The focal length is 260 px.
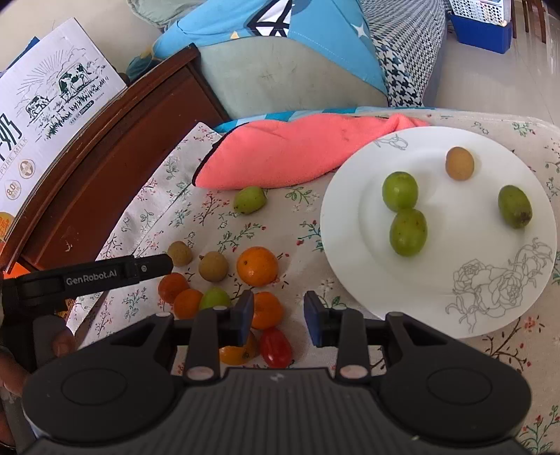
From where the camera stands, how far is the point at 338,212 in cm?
21.1

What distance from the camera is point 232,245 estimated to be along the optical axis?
260mm

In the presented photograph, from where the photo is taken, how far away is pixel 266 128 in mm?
328

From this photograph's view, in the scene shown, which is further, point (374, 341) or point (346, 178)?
point (346, 178)

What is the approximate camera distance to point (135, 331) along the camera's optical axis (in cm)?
7.3

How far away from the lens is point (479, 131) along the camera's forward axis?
20.6 cm

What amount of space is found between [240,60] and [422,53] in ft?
1.68

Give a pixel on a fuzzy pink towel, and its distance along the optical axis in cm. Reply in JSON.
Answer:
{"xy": [291, 154], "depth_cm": 27.3}

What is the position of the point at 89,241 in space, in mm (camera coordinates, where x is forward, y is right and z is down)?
(336, -295, 9)

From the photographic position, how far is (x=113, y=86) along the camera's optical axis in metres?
0.34

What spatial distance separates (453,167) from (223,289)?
0.763 ft

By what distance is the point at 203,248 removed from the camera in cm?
27.7

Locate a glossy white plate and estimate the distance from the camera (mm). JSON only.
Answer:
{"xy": [438, 298], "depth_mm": 141}

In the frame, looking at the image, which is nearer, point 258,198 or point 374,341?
point 374,341

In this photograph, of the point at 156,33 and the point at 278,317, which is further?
the point at 156,33

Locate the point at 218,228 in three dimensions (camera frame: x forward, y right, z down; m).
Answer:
(0.287, -0.065, -0.009)

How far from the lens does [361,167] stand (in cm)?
23.0

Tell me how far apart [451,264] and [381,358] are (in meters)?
0.08

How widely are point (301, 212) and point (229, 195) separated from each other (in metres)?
0.11
